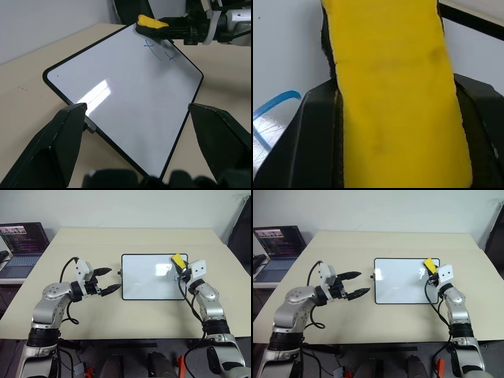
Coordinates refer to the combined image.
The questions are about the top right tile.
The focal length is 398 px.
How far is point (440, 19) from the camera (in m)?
0.104
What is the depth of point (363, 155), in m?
0.082
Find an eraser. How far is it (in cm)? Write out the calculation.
Location: (397, 106)
Edges: (342, 96), (453, 82)
Size in the image = √((453 − 342)² + (96 − 82)²) = 112 px
Physical size ≈ 2.6 cm
Distance = focal length × physical size ÷ size in the image = 398 × 2.6 ÷ 112 = 9.2 cm
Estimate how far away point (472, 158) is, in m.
0.081
